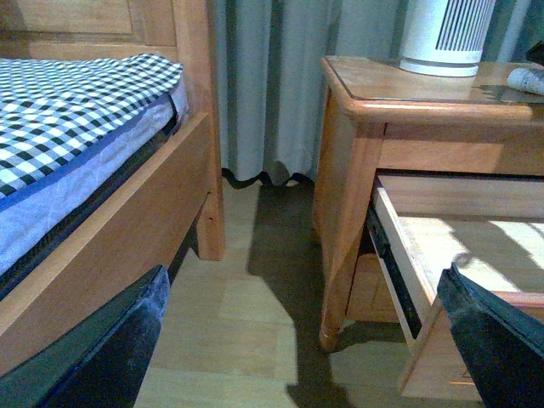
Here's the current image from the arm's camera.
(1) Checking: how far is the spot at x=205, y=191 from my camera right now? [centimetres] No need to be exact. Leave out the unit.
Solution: 64
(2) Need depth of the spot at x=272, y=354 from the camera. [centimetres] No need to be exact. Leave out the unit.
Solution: 63
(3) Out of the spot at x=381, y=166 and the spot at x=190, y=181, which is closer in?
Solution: spot at x=381, y=166
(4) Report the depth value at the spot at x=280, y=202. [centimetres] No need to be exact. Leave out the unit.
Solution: 112
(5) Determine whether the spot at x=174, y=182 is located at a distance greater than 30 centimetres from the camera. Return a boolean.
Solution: True
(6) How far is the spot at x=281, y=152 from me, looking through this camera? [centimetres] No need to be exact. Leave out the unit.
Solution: 109
